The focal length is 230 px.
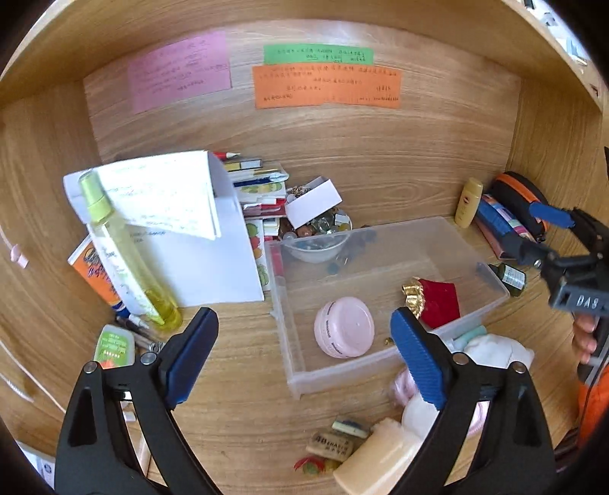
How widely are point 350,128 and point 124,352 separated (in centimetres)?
42.6

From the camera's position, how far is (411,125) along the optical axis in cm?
30.8

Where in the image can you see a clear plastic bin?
(490, 284)

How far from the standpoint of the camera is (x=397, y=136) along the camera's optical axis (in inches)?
12.53

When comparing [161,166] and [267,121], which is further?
[267,121]

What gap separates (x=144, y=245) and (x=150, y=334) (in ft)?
0.40

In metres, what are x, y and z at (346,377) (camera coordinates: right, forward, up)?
(0.040, 0.195, -0.124)

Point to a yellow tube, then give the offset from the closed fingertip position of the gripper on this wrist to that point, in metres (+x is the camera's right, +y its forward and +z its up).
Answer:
[469,202], offset (0.316, 0.230, 0.120)

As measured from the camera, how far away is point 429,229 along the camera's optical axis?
310mm

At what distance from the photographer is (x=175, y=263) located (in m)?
0.25

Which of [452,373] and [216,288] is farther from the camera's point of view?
[216,288]

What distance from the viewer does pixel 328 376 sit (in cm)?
16.2

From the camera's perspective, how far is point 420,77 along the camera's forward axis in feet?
0.83

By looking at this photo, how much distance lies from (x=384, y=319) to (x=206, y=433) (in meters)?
0.25

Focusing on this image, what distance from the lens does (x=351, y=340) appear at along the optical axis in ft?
0.65

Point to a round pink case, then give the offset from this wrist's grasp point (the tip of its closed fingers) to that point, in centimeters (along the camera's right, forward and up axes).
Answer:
(344, 332), offset (3.6, 7.0, -4.3)

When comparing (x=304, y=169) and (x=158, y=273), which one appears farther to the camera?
(x=304, y=169)

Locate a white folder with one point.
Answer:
(190,240)

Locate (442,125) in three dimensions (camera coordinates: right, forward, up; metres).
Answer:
(0.235, 0.309, 0.206)

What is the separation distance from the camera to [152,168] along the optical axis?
139 millimetres

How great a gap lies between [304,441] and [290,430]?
0.060ft

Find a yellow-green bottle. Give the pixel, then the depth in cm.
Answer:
(126, 259), 18.5 cm
